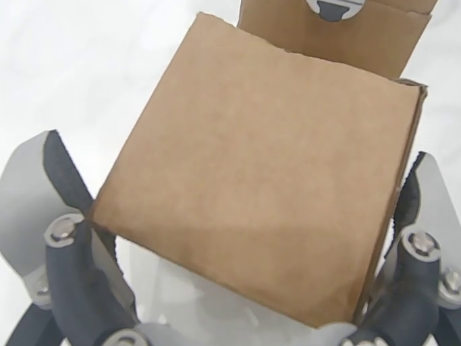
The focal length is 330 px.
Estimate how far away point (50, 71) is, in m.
0.222
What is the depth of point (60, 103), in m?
0.209
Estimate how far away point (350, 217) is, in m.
0.094
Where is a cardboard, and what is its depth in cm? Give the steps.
Pixel: (258, 170)
Edge pixels: (137, 121), (390, 215)
Apparent span = sqrt((390 - 137)^2 + (215 - 121)^2) = 270 px
Physical span: about 8.4 cm
Depth = focal length * physical span / apparent span = 330 * 8.4 / 270 = 10.3 cm
